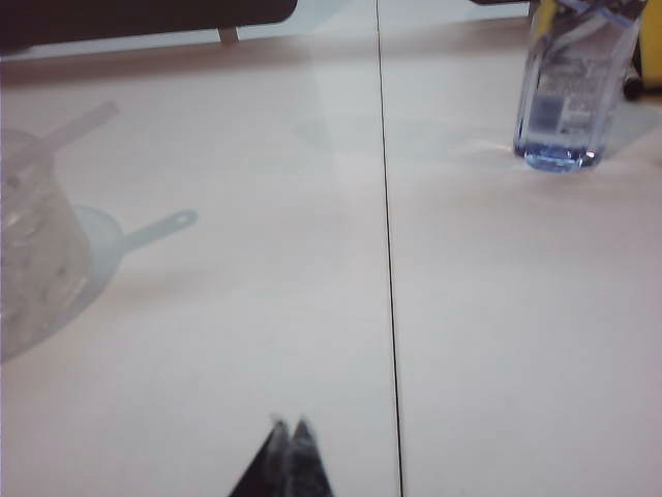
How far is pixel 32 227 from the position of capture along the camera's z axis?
0.26m

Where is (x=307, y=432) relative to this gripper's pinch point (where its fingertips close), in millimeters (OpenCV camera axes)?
(-4, 45, 113)

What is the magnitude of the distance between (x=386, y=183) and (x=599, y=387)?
19.6 centimetres

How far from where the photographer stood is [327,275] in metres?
0.28

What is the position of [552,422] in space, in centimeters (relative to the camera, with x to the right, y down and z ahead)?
(9.3, 7.6, 20.3)

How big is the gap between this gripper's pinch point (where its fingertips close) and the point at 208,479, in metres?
0.13

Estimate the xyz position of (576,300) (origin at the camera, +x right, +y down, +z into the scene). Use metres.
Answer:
(0.128, 0.029, 0.253)

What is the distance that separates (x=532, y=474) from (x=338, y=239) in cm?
17.2

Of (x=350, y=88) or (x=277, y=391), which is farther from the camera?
(x=350, y=88)

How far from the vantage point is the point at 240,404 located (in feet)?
0.73

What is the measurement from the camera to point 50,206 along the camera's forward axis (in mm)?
268

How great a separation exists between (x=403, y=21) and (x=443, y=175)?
38.7cm

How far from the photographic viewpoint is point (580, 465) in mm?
189

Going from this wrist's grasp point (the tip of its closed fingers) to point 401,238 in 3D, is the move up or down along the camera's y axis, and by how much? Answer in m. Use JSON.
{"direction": "up", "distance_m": 0.043}

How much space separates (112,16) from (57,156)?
0.906ft

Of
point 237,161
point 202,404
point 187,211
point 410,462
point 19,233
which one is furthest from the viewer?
point 237,161

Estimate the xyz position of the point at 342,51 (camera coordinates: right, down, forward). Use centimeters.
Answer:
(0.7, -23.9, 57.7)

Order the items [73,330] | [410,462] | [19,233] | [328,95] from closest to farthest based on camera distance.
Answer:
[410,462] → [19,233] → [73,330] → [328,95]

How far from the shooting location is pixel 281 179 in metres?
0.37

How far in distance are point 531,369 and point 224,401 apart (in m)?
0.15

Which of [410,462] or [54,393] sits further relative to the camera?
[54,393]

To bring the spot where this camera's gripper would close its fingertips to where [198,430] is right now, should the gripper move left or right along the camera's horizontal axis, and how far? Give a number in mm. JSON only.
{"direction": "left", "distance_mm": 54}

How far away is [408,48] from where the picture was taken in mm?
567

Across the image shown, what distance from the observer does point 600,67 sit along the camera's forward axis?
296 mm

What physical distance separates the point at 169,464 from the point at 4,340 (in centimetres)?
12.7

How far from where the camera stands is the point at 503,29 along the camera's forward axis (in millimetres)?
586

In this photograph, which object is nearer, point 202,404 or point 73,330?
point 202,404
